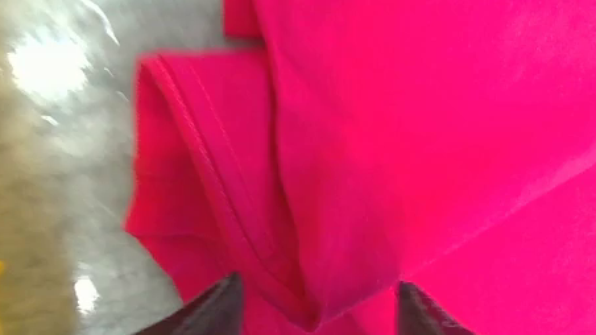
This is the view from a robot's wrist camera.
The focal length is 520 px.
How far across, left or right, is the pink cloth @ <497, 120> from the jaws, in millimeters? 60 mm right
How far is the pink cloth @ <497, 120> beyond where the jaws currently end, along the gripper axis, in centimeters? approximately 6 cm
